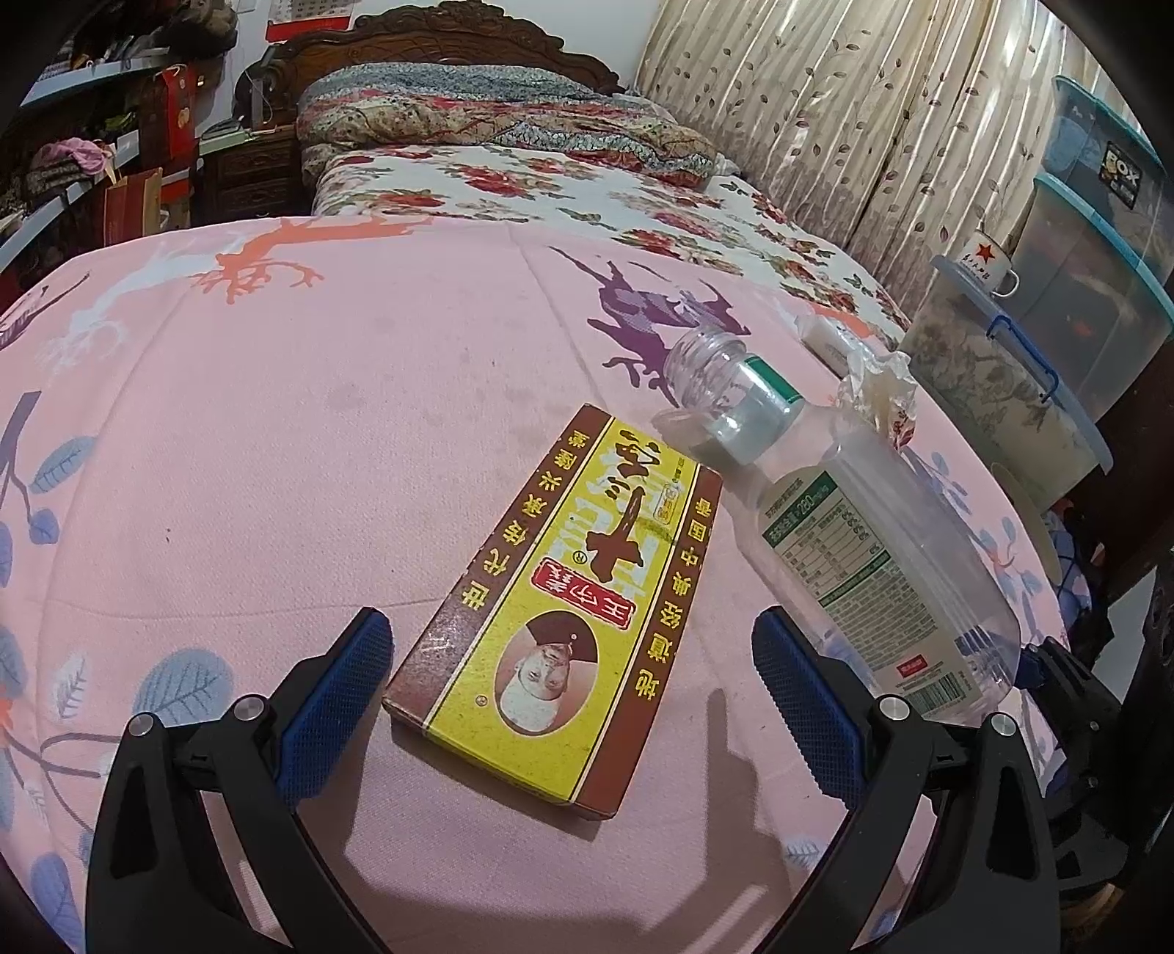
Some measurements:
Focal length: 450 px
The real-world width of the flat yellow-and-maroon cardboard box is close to 6.0 cm.
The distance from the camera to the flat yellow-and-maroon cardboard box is 11.3 cm.
